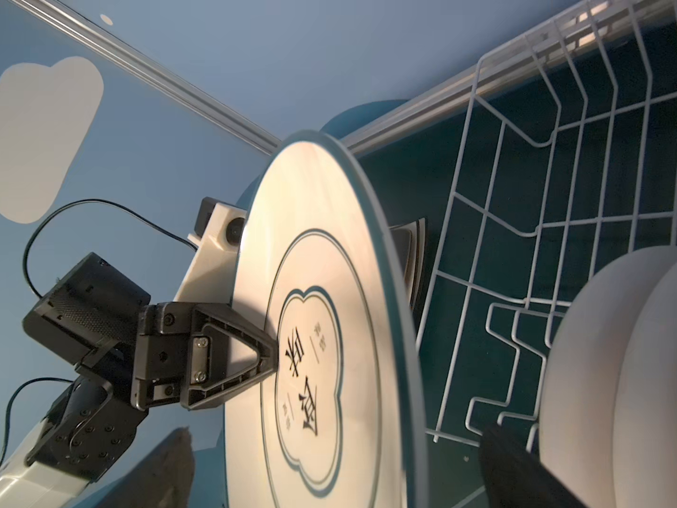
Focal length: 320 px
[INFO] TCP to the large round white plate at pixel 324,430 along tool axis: 0.02 metres.
